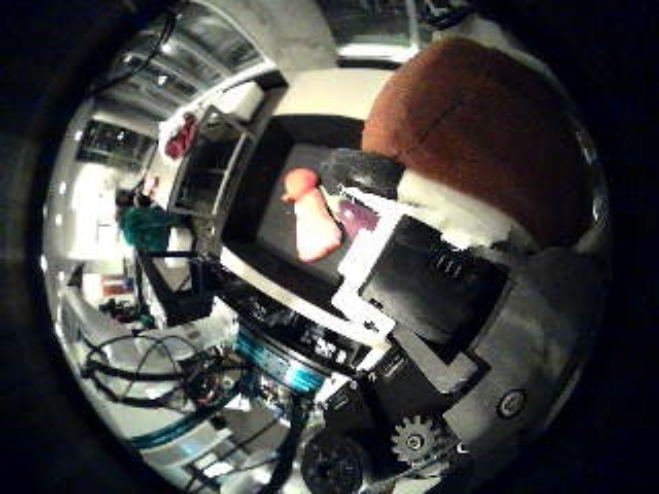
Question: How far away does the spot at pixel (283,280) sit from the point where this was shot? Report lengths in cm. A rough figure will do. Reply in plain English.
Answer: The camera is 32 centimetres from the spot at pixel (283,280).

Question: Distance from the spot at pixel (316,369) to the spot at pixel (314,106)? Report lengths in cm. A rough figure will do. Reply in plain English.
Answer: Around 86 centimetres.

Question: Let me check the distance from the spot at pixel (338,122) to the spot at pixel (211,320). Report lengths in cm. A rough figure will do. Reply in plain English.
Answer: Straight line: 68 centimetres.

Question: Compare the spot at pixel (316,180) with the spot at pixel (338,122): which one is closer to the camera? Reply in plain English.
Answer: The spot at pixel (338,122), I think.

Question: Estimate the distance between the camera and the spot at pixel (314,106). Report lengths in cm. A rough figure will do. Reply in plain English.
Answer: Depth: 44 centimetres.

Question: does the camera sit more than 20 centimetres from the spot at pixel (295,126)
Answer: yes

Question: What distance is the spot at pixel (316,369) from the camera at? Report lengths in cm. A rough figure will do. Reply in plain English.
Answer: The camera is 36 centimetres from the spot at pixel (316,369).

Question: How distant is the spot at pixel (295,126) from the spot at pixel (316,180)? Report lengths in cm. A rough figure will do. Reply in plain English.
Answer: About 17 centimetres apart.

